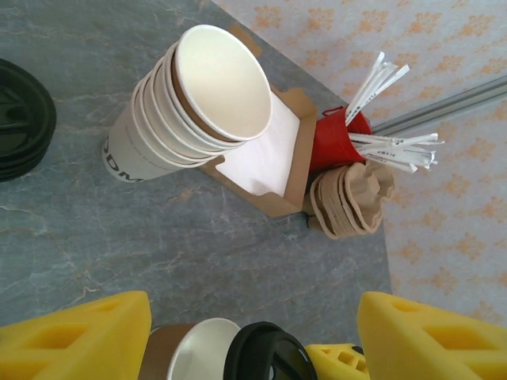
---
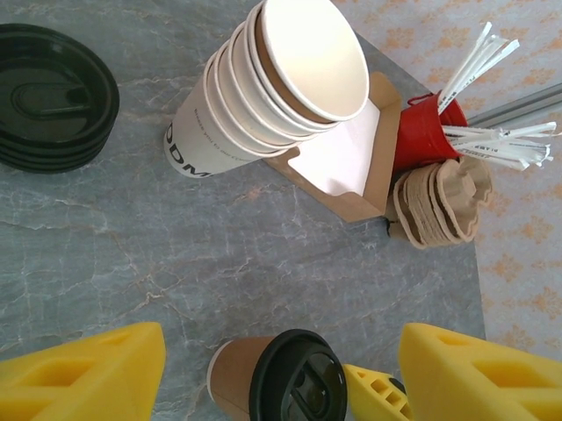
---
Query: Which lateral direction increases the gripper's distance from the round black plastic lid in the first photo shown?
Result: Right
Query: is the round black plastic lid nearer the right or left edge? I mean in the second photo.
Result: Left
